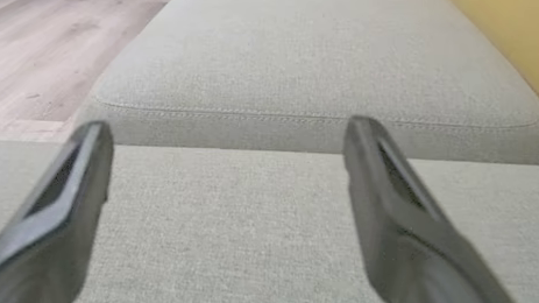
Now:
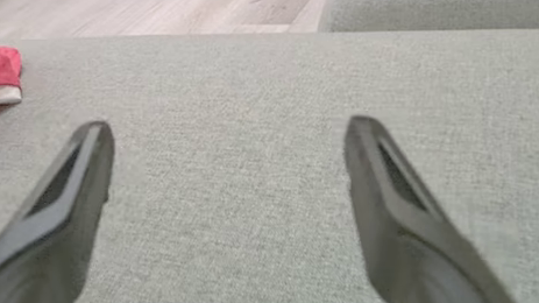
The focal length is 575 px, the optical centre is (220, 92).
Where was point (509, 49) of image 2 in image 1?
[182, 166]
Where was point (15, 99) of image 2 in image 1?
out of view
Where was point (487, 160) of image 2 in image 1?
[134, 249]
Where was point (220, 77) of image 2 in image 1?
out of view
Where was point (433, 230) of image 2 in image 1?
on the gripper
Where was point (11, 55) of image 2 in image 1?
out of view
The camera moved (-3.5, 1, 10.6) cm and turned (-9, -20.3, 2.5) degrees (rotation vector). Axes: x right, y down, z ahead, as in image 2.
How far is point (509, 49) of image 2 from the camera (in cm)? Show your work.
Same point in image 1: (182, 166)
Lens distortion: small
With the camera's turn undone = (182, 166) rotated by (9, 20.3, -2.5) degrees = (392, 73)
Shift in x = 392 - 509 = -117 px
Pixels from centre = 392 - 220 = 172 px
Depth = (focal length * move right - pixels from centre * move ahead) / shift = (575 * (-3.5) - 172 * 10.6) / (-117) = (-2012.5 - 1823.2) / (-117) = -3835.7 / (-117) = 32.8 cm
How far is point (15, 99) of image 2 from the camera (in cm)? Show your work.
Same point in image 1: out of view, so can't triangulate
Depth ≈ 38.1 cm
